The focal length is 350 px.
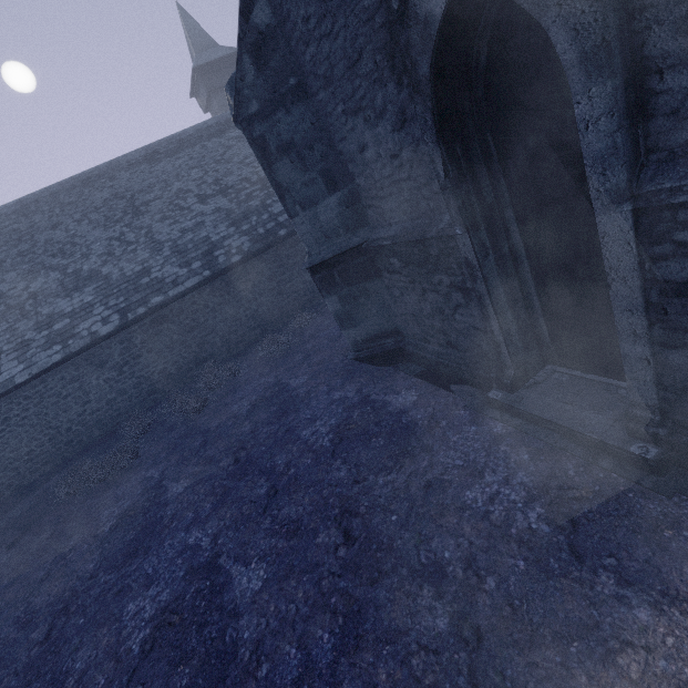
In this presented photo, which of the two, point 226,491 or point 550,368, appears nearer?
point 550,368

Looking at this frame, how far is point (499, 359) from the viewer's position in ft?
15.1

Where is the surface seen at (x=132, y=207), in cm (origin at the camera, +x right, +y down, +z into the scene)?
(-871, -561, 1449)

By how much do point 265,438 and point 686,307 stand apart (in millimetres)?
6311

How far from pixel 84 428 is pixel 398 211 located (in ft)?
41.3

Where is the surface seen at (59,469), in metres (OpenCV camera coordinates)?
(-9.07, 3.98, 11.29)

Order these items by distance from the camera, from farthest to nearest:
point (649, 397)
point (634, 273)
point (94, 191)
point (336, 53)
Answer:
point (94, 191)
point (336, 53)
point (649, 397)
point (634, 273)

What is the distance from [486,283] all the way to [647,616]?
10.0 ft

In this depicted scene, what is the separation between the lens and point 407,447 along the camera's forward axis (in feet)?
16.2

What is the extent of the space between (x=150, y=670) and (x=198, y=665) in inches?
26.8

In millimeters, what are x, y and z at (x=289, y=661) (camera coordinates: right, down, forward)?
(-497, 2907, 3273)

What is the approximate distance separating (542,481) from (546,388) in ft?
4.07

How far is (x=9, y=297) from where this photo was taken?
1238cm

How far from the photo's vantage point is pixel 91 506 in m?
7.90

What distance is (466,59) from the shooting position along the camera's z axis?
3261 millimetres

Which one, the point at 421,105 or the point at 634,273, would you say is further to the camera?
the point at 421,105

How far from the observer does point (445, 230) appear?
163 inches

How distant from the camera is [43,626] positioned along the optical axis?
5.23 meters

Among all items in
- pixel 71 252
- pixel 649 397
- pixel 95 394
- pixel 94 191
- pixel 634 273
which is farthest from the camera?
pixel 94 191

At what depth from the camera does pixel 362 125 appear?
4.61 m

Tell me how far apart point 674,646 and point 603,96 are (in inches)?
139

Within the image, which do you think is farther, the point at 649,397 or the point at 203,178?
the point at 203,178

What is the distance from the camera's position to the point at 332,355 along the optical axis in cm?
896
